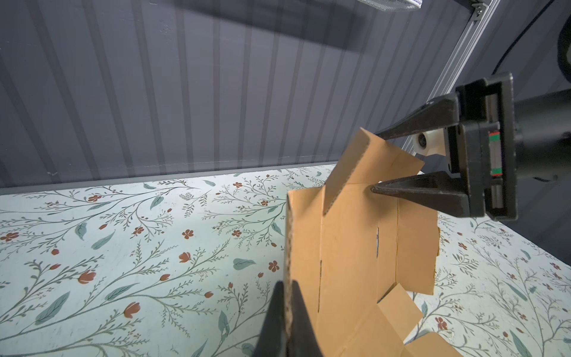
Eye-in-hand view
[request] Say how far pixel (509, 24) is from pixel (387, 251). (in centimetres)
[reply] 70.8
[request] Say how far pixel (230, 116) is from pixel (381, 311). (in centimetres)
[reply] 41.7
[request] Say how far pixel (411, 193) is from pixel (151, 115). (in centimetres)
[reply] 43.5
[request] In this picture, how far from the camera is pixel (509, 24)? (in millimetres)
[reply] 526
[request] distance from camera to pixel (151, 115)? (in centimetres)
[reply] 37.8
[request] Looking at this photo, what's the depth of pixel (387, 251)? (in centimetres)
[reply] 25.4
